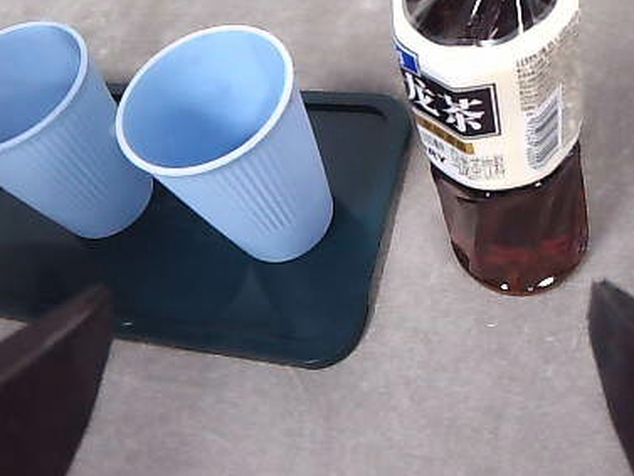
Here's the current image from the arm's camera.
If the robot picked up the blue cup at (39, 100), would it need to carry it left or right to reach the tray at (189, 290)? right
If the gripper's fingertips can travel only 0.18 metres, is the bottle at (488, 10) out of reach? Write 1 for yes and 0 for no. 0
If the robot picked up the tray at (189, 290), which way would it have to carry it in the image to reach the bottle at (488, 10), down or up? up
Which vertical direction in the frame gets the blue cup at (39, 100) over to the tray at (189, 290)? down
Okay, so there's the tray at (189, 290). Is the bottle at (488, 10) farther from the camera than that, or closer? closer
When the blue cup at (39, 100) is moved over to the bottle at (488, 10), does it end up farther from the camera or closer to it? closer
